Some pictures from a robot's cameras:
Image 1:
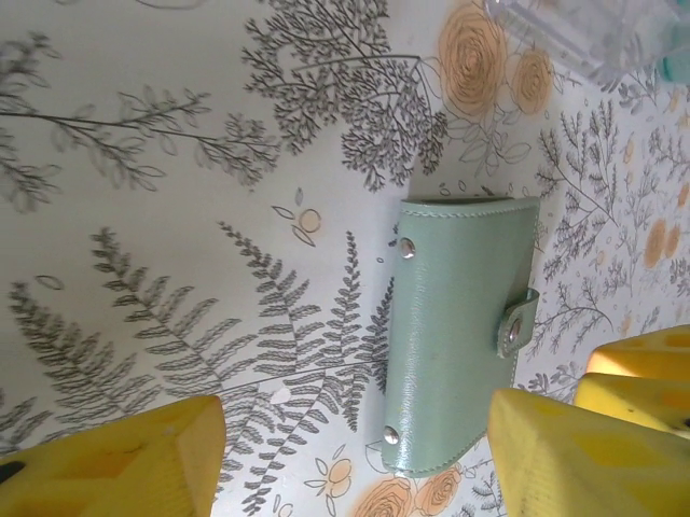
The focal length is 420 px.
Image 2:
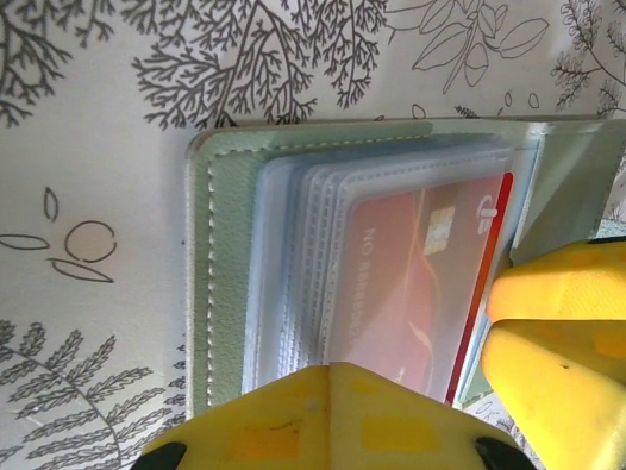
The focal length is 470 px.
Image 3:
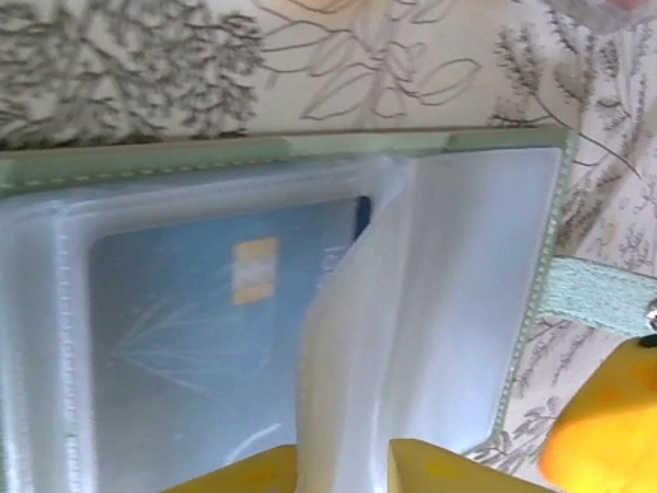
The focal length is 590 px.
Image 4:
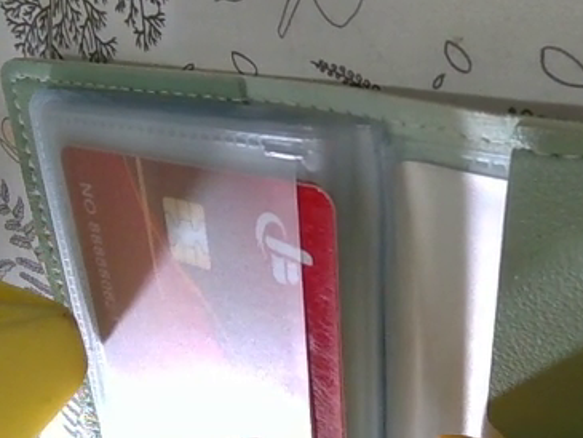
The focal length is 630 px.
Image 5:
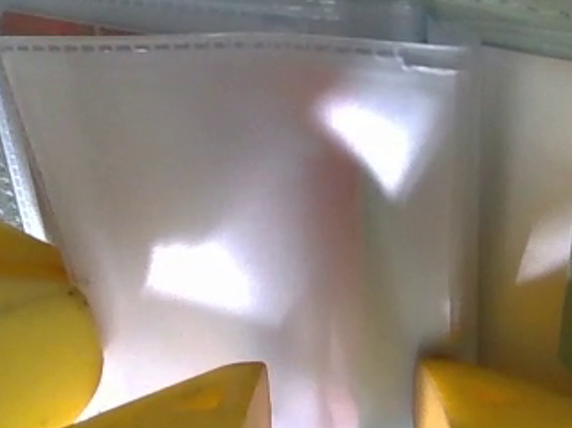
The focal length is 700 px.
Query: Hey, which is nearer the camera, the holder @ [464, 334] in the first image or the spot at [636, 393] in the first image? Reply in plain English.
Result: That's the spot at [636, 393] in the first image.
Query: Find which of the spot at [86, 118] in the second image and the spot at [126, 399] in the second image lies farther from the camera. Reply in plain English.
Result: The spot at [126, 399] in the second image, it's more distant.
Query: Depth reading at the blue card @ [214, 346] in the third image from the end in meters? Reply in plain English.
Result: Approximately 0.099 m.
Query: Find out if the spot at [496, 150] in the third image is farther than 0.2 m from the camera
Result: No.
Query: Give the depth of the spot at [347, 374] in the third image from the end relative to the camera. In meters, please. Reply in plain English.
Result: 0.123 m, roughly.
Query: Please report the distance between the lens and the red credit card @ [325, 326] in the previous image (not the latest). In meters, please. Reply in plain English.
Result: The camera is 0.101 m from the red credit card @ [325, 326] in the previous image (not the latest).
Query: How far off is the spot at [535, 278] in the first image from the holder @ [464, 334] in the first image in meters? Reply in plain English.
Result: I'd say 0.091 m.
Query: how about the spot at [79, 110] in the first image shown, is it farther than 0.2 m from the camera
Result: No.
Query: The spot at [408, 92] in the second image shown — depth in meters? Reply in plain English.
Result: 0.099 m, roughly.
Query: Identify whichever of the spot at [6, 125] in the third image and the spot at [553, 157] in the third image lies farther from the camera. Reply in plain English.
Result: The spot at [553, 157] in the third image is further.
